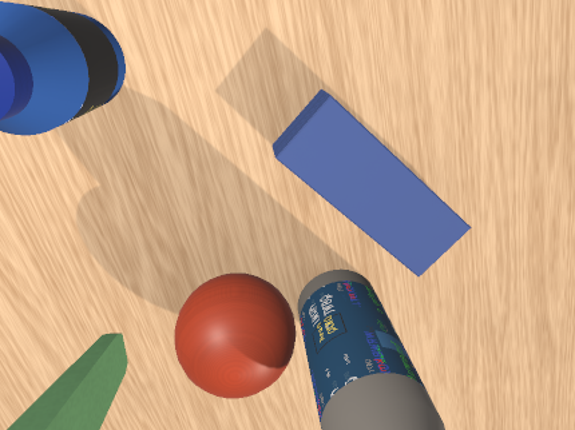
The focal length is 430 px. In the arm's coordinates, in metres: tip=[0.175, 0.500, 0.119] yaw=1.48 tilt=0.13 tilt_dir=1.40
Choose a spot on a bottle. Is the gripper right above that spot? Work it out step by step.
Bottle: at (373, 405)
Where the gripper would land: (284, 147)
Error right in the picture: about 0.027 m
Error up in the picture: about -0.095 m
Picture right, in the arm's axes = (cos(yaw), sin(yaw)) = (cos(1.48), sin(1.48)) = (0.091, 0.996)
Picture up, in the arm's axes = (-sin(yaw), cos(yaw)) = (-0.996, 0.091)
Move = error right * picture right + error up * picture up = 0.027 * (0.091, 0.996) + (-0.095) * (-0.996, 0.091) = (0.097, 0.018) m
New position = tip + move = (0.175, 0.500) + (0.097, 0.018) = (0.272, 0.518) m
Length of the move = sqrt(0.097^2 + 0.018^2) = 0.099 m
Lined up (within 0.02 m)? 0.099 >= 0.02, so no
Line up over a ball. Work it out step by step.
Ball: at (234, 335)
Where the gripper would land: (284, 147)
Error right in the picture: about -0.033 m
Error up in the picture: about -0.090 m
Picture right, in the arm's axes = (cos(yaw), sin(yaw)) = (cos(1.48), sin(1.48)) = (0.091, 0.996)
Picture up, in the arm's axes = (-sin(yaw), cos(yaw)) = (-0.996, 0.091)
Move = error right * picture right + error up * picture up = -0.033 * (0.091, 0.996) + (-0.090) * (-0.996, 0.091) = (0.087, -0.041) m
New position = tip + move = (0.175, 0.500) + (0.087, -0.041) = (0.262, 0.459) m
Length of the move = sqrt(0.087^2 + (-0.041)^2) = 0.096 m
Lined up before the move (within 0.02 m)? 0.096 >= 0.02, so no
